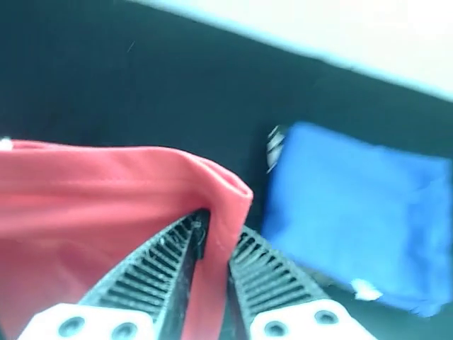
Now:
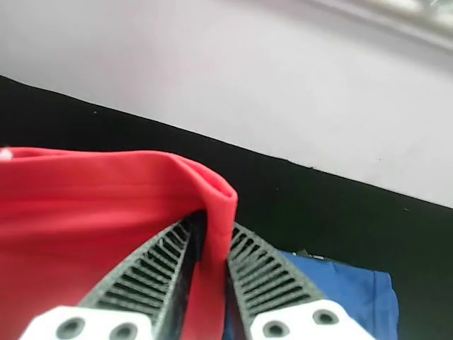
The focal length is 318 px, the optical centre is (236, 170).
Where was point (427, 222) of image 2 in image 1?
out of view
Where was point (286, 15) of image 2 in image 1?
out of view
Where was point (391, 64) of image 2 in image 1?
out of view
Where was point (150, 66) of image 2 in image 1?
out of view
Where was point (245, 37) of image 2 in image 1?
out of view
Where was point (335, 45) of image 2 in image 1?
out of view
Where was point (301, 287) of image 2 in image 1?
on the gripper
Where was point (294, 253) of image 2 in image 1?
hidden
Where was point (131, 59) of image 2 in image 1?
out of view
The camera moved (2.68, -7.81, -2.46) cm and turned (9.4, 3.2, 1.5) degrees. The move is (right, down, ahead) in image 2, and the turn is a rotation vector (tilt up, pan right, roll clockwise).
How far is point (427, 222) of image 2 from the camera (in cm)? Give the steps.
In image 1: out of view, so can't triangulate
Depth ≈ 49.4 cm
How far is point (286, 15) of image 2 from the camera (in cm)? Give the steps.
In image 1: out of view, so can't triangulate
Depth ≈ 32.7 cm
